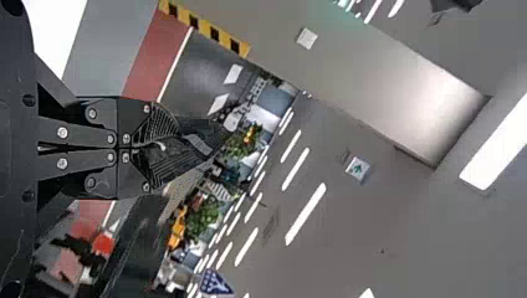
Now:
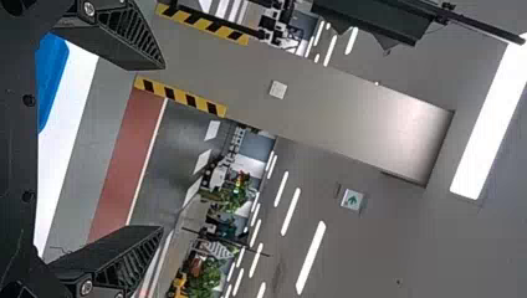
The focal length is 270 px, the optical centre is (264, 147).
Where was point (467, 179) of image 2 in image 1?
[481, 169]
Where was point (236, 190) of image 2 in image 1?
[247, 139]
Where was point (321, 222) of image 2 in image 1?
[322, 184]
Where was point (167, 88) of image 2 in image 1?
[192, 17]
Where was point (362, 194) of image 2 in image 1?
[368, 164]
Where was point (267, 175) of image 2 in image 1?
[280, 131]
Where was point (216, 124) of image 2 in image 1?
[238, 69]
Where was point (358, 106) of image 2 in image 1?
[388, 72]
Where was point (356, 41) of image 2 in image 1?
[404, 3]
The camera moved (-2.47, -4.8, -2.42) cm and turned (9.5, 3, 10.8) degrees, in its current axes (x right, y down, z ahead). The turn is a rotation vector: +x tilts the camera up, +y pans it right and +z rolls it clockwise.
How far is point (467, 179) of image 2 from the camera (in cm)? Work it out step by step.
In image 1: (481, 169)
Lens distortion: small
Without the rotation = (481, 169) rotated by (-9.5, -3, -10.8) degrees = (466, 174)
Shift in y = 174 - 179 = -5 px, too small to triangulate
Depth by eye ≈ 190.7 cm
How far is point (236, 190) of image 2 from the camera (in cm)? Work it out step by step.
In image 1: (247, 139)
Lens distortion: small
Without the rotation = (247, 139) rotated by (-9.5, -3, -10.8) degrees = (236, 189)
Shift in y = 189 - 190 = -1 px, too small to triangulate
Depth by eye ≈ 784.5 cm
